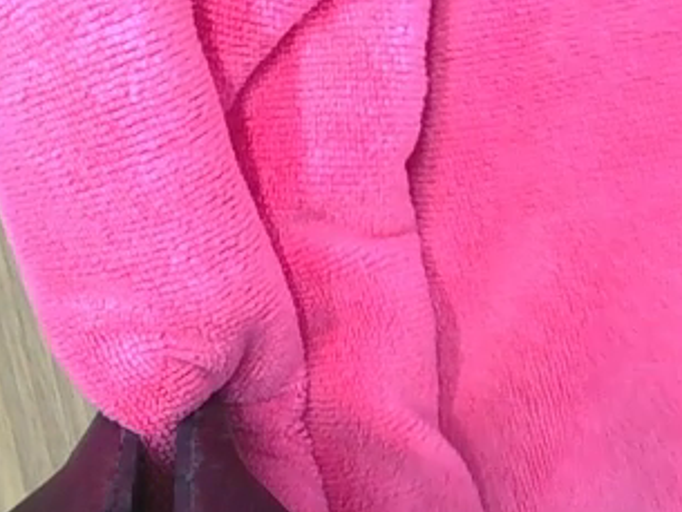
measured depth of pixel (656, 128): 140 millimeters.
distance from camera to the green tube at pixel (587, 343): Green tube not visible.
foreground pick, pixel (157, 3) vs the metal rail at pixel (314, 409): Not found.
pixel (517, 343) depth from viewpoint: 149 millimeters.
